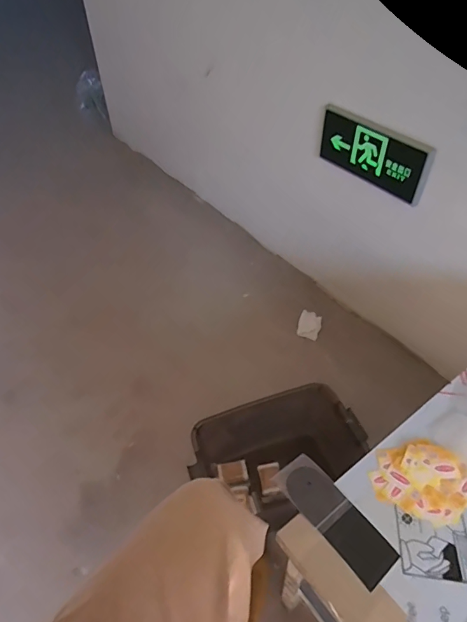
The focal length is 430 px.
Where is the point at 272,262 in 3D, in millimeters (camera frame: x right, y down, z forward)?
(160, -196, 1761)

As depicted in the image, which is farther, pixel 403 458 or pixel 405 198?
pixel 405 198

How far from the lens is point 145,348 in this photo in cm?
173.5

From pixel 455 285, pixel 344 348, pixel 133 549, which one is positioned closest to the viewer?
pixel 133 549

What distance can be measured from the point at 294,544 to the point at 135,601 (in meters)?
0.220

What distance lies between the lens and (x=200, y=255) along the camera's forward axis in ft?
5.904

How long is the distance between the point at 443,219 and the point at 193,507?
3.721 ft

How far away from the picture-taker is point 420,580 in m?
0.544

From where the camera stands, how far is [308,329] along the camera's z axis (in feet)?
4.817

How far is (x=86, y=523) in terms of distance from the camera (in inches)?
46.56

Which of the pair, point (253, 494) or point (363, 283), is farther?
point (363, 283)

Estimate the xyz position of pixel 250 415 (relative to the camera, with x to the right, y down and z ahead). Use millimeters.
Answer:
(43, 260, 1071)

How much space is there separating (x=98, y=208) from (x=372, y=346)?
1096 mm

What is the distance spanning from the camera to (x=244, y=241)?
1913mm

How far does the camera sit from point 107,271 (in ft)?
5.232

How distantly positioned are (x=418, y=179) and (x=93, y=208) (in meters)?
1.117

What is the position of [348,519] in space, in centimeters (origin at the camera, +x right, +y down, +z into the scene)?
(15.8, 28.7, 59.5)

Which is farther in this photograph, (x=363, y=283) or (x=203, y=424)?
(x=363, y=283)

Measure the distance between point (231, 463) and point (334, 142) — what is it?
950mm

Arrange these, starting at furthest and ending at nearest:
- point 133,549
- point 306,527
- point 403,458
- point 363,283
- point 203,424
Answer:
point 363,283, point 203,424, point 403,458, point 306,527, point 133,549

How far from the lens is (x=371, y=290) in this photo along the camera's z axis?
155.1cm

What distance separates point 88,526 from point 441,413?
0.975 m

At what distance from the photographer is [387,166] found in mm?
1161
